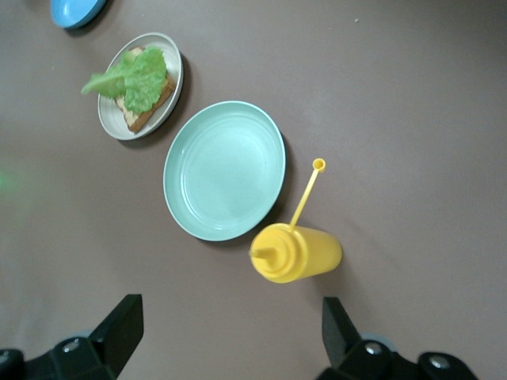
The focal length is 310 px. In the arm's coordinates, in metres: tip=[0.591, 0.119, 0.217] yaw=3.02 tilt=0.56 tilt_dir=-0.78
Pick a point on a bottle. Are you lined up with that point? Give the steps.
Bottle: pixel (297, 252)
Spot straight below the gripper: (328, 277)
Gap right in the image ≈ 0.010 m (measured in the arm's xy plane; from this camera angle, the point appears left of the landing spot)
Gap up in the image ≈ 0.027 m
Image right, in the arm's axes = (cos(yaw), sin(yaw)) = (cos(3.02), sin(3.02)) = (-0.993, 0.121)
Image up, in the arm's axes = (-sin(yaw), cos(yaw)) = (-0.121, -0.993)
Move = gap right * image right + gap up * image up = 0.010 * (-0.993, 0.121) + 0.027 * (-0.121, -0.993) = (-0.013, -0.026) m
Target = tip + move = (0.591, 0.119) + (-0.013, -0.026) = (0.578, 0.093) m
Distance to move = sqrt((-0.013)^2 + (-0.026)^2) = 0.029 m
Lined up (within 0.02 m)? 0.029 >= 0.02, so no
